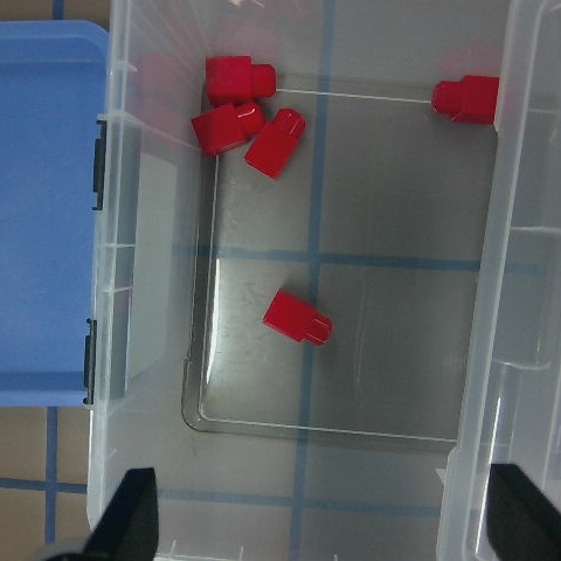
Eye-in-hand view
How long do you think the single block is? Answer in cm.
=> It measures roughly 5.7 centimetres.
What width must the gripper clear to close on the single block? Answer in cm.
=> I'd say 3.3 centimetres.
please estimate depth for the single block
Answer in cm.
=> 45.8 centimetres, roughly.
